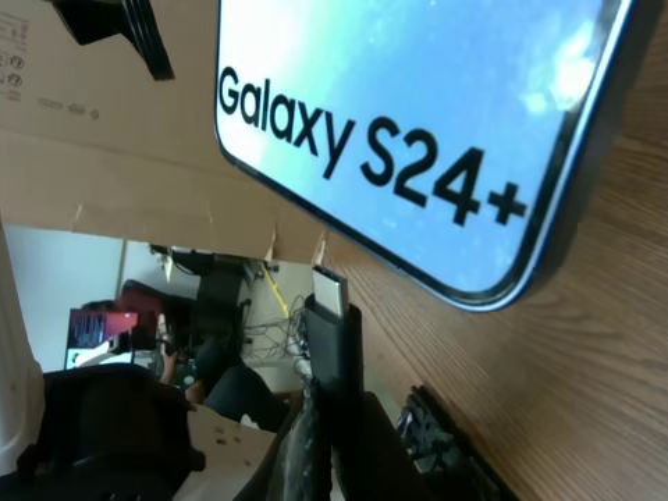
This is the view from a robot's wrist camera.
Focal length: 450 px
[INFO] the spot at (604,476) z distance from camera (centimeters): 37.8
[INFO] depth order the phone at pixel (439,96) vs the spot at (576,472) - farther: spot at (576,472)
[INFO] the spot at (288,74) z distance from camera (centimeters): 7.3
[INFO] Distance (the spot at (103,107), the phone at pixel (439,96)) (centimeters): 76.3
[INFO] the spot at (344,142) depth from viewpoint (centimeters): 6.5
